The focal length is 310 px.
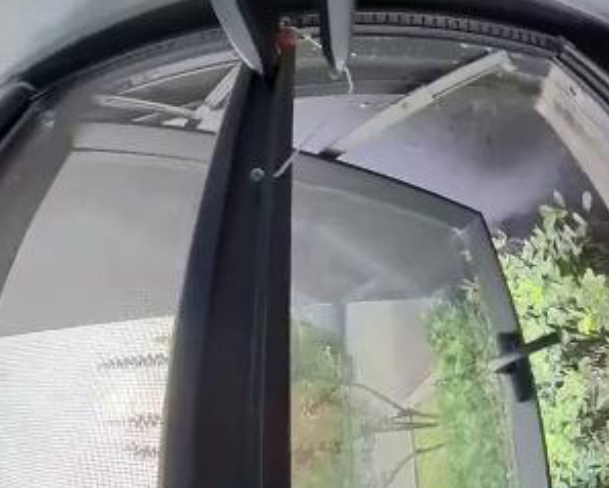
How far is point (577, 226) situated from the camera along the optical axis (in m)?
0.479

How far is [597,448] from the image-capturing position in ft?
1.037

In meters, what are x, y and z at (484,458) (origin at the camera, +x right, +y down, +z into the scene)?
(0.278, 0.303, 0.348)

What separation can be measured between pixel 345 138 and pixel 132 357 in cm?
44.8

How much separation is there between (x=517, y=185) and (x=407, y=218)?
300 millimetres

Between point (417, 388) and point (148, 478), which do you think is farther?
point (417, 388)

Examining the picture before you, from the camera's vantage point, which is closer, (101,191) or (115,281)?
(115,281)

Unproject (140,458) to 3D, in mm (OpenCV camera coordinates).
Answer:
(-168, 199, 237)

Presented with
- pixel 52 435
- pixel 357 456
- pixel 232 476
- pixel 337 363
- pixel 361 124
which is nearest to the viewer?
pixel 232 476

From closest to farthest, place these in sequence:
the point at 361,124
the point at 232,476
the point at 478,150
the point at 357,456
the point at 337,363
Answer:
the point at 232,476
the point at 357,456
the point at 337,363
the point at 361,124
the point at 478,150

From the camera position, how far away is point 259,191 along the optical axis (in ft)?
0.547

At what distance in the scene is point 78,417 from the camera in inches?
9.60

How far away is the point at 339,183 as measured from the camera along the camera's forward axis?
562 millimetres

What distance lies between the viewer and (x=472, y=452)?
1.149 feet

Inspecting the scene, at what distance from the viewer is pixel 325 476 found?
0.276m

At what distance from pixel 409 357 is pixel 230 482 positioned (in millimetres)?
381

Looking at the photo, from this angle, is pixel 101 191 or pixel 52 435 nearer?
pixel 52 435

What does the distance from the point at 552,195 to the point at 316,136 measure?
18.30 inches

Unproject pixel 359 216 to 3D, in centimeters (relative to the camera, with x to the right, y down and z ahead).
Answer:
(9.7, -5.1, 56.3)

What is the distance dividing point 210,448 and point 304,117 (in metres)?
0.501

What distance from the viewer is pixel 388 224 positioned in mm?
577

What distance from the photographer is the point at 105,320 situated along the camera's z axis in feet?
1.037

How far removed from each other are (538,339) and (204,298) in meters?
0.441
